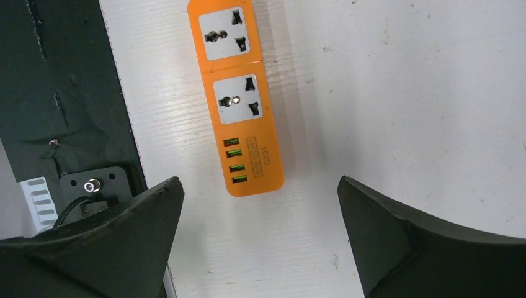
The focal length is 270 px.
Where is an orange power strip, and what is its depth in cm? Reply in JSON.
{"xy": [223, 26], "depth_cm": 19.9}
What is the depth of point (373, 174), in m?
0.24
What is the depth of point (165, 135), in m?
0.24
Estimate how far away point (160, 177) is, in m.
0.25
